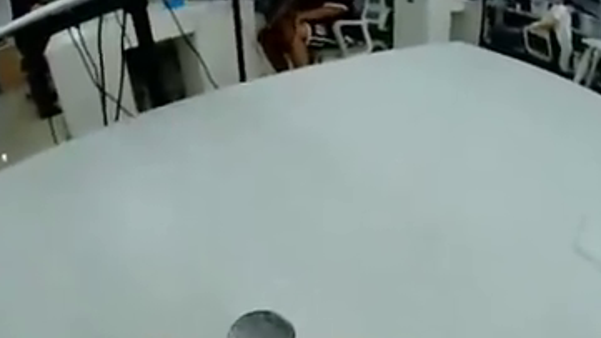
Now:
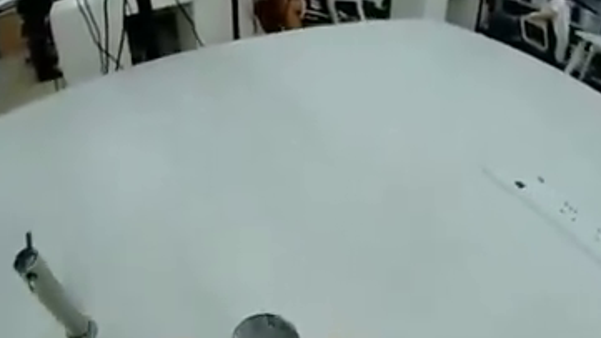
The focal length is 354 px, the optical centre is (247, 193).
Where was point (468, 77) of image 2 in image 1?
[521, 114]
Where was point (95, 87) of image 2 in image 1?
[89, 145]
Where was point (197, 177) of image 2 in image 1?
[239, 304]
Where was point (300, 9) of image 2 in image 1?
[305, 35]
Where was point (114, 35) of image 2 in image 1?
[111, 74]
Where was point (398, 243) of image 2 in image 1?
out of view
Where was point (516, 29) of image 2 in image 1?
[519, 40]
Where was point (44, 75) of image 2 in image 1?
[44, 112]
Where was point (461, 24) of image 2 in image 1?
[465, 40]
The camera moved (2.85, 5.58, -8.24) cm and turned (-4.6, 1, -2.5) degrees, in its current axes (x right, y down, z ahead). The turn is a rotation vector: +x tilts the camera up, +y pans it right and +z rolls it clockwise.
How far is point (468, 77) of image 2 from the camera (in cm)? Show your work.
Match in image 1: (521, 114)
Lens distortion: too large to triangulate
Depth ≈ 43.0 cm
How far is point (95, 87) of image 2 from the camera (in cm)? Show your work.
Match in image 1: (89, 145)
Lens distortion: too large to triangulate
Depth ≈ 44.3 cm
